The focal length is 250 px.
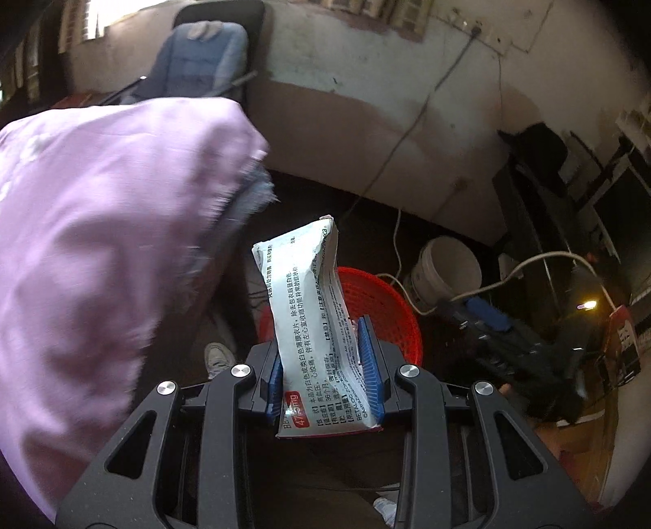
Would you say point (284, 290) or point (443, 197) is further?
point (443, 197)

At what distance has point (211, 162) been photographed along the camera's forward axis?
13.3cm

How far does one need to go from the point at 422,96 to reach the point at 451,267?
67.2cm

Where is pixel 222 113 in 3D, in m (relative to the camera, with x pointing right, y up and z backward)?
(-0.078, 0.111, -0.155)

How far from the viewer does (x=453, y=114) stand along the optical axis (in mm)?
693

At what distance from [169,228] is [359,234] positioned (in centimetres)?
106.3

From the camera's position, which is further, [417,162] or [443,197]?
[443,197]

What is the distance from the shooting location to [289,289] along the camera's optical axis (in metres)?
0.096

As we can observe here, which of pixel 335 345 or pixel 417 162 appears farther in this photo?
pixel 417 162

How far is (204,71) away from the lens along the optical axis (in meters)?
0.585

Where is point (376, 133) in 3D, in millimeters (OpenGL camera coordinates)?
(191, 478, -847)

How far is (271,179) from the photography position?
1139 mm

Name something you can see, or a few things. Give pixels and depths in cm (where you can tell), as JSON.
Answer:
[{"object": "crushed white medicine box", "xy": [309, 318], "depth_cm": 9.0}, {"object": "red mesh basket", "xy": [379, 305]}, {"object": "pink cloth", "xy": [102, 244]}]

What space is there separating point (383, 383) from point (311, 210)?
44.21 inches

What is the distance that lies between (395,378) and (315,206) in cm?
114.1

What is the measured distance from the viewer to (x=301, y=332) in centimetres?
8.9

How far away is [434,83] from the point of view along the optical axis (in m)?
0.626

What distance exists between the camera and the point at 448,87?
0.620m
